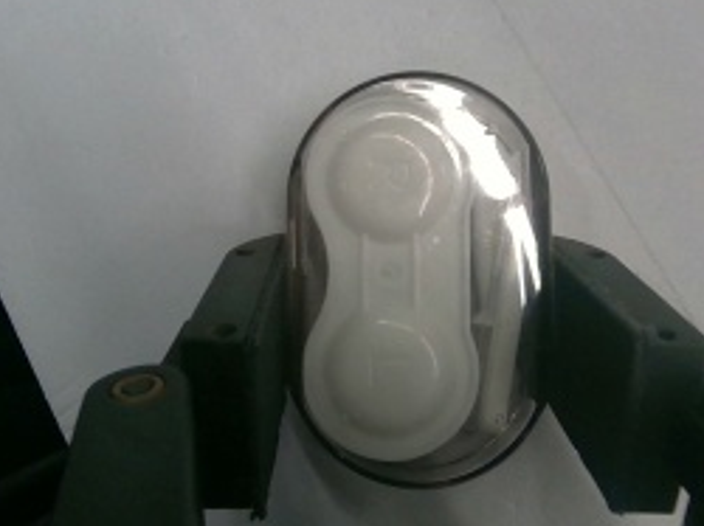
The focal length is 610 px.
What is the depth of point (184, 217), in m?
0.115
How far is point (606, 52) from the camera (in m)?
0.115
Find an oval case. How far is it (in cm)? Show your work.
Position in the image: (418, 282)
Opposite edges: (418, 74), (418, 485)
Apparent span = 485 - 74 = 411 px
True span ≈ 5.9 cm
Depth = focal length · true span / apparent span = 610 · 5.9 / 411 = 8.8 cm
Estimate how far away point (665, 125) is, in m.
0.113
